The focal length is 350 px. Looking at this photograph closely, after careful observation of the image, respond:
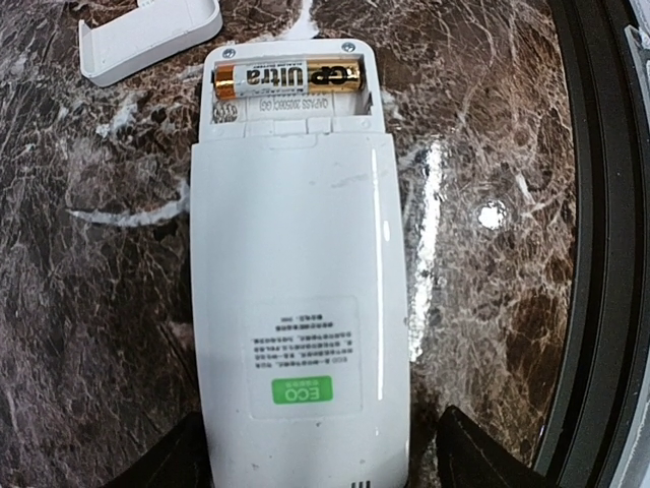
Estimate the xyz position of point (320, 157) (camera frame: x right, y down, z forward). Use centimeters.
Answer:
(0.1, -2.2, 8.7)

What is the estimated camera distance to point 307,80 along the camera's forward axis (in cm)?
9.4

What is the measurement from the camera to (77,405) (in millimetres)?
94

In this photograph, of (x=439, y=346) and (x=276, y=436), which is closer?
(x=276, y=436)

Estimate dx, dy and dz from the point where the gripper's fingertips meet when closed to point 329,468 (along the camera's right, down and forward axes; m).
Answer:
(0.001, 0.005, -0.013)

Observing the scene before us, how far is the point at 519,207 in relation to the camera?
4.11 inches

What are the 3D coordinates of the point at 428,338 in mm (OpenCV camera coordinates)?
(34, 28, 100)

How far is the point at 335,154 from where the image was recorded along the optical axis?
8.7 cm

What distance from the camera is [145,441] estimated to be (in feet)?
0.309

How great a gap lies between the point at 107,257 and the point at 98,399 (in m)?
0.049

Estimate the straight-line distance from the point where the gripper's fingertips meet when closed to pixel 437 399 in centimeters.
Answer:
3.7

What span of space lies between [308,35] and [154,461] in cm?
13.6

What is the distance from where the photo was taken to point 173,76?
10.6 centimetres

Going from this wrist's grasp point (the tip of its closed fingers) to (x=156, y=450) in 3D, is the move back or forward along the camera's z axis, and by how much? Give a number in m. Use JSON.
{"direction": "back", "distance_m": 0.025}

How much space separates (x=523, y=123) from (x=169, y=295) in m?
0.135

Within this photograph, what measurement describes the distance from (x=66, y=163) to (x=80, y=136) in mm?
11

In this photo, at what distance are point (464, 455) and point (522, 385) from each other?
43mm

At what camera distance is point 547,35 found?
112 millimetres

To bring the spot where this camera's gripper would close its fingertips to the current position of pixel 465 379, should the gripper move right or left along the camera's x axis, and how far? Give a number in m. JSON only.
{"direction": "right", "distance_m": 0.045}

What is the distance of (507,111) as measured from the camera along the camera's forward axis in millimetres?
108

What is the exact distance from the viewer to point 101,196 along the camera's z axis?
0.332ft

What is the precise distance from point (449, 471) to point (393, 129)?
0.346 feet

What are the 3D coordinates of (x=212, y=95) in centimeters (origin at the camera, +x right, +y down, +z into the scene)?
(-3.0, -4.4, 9.2)

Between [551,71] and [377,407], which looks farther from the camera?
[551,71]
